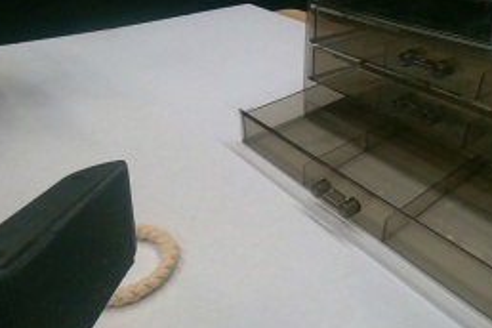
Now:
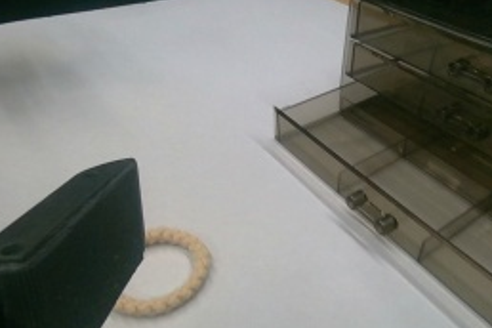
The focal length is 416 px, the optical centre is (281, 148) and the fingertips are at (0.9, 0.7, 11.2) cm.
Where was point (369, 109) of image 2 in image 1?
[333, 112]
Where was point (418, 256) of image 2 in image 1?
[382, 237]
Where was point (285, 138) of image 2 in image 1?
[251, 140]
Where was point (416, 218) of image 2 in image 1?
[380, 198]
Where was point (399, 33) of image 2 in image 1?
[354, 33]
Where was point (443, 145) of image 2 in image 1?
[403, 138]
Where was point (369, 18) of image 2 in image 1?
[326, 22]
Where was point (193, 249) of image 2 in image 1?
[160, 242]
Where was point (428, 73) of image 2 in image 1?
[382, 67]
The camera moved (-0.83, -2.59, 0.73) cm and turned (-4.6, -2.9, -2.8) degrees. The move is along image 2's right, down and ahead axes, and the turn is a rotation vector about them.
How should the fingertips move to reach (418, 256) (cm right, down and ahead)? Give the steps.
In image 1: (382, 237)
Lens distortion: small
Without the rotation = (382, 237) rotated by (4.6, 2.9, 2.8) degrees = (399, 209)
Shift in y = 209 − 256 = -47 px
Pixels from centre = 209 − 148 = 61 px
Depth = (focal length × move down − pixels from centre × move ahead) ÷ shift = (416 × (-2.59) − 61 × 0.73) ÷ (-47) = (-1077.44 − 44.53) ÷ (-47) = -1121.97 ÷ (-47) = 23.9 cm
Right of the camera = (x − centre x) × depth ÷ focal length = (418 − 281) × 23.9 ÷ 416 = 7.9 cm
Down from the camera = (y − centre y) × depth ÷ focal length = (256 − 148) × 23.9 ÷ 416 = 6.2 cm
Offset = (right, down, depth) − fingertips = (7.9, 6.2, 23.9) − (0.9, 0.7, 11.2) = (7.0, 5.5, 12.7) cm
Between the fingers? no
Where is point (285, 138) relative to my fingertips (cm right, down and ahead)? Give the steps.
In image 1: (251, 140)
Lens distortion: small
Without the rotation = (251, 140) rotated by (4.6, 2.9, 2.8) degrees = (273, 106)
Shift in y = 106 − 138 = -32 px
Pixels from centre = 106 − 148 = -42 px
Depth = (focal length × move down − pixels from centre × move ahead) ÷ shift = (416 × (-2.59) − (-42) × 0.73) ÷ (-32) = (-1077.44 − (-30.66)) ÷ (-32) = -1046.78 ÷ (-32) = 32.7 cm
Right of the camera = (x − centre x) × depth ÷ focal length = (285 − 281) × 32.7 ÷ 416 = 0.3 cm
Down from the camera = (y − centre y) × depth ÷ focal length = (138 − 148) × 32.7 ÷ 416 = -0.8 cm
Offset = (right, down, depth) − fingertips = (0.3, -0.8, 32.7) − (0.9, 0.7, 11.2) = (-0.6, -1.5, 21.5) cm
Between the fingers? no
